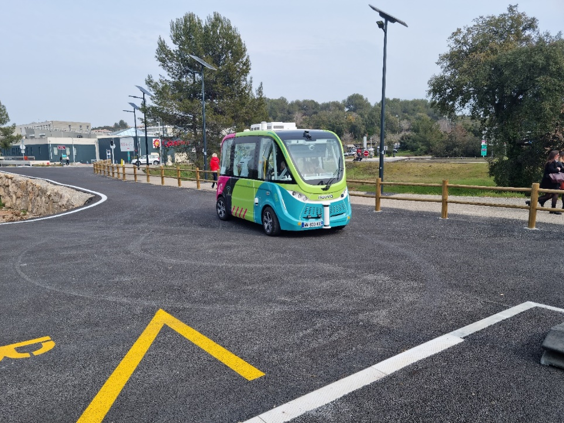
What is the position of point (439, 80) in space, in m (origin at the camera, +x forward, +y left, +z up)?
(30.96, -10.29, 8.53)

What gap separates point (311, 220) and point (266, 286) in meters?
3.65

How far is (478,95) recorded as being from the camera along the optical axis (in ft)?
93.9

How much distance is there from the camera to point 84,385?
4058mm

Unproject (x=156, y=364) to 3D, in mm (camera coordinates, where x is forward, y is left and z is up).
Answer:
(4421, 1164, -1426)

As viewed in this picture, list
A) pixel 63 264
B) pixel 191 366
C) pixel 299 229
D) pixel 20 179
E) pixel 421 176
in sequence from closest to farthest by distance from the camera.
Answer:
pixel 191 366 → pixel 63 264 → pixel 299 229 → pixel 20 179 → pixel 421 176

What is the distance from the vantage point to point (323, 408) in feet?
11.9

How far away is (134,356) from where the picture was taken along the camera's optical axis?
459cm

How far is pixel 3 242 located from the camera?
10645 mm

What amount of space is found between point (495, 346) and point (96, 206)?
15.4 m

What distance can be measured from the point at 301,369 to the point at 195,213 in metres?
10.9

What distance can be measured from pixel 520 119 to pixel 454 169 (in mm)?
24012

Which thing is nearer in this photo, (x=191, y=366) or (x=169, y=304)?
(x=191, y=366)

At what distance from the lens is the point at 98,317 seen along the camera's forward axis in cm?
565

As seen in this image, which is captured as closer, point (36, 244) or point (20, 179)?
point (36, 244)

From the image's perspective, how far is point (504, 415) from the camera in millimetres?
3495

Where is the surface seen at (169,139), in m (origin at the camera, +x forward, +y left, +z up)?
(42.93, 10.14, 6.53)

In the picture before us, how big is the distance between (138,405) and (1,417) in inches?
39.6

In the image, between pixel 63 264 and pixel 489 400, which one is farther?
pixel 63 264

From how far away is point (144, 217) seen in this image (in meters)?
14.2

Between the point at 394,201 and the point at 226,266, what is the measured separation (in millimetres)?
9911

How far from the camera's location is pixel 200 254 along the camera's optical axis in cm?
894

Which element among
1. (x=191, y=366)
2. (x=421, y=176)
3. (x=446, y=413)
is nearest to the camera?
(x=446, y=413)
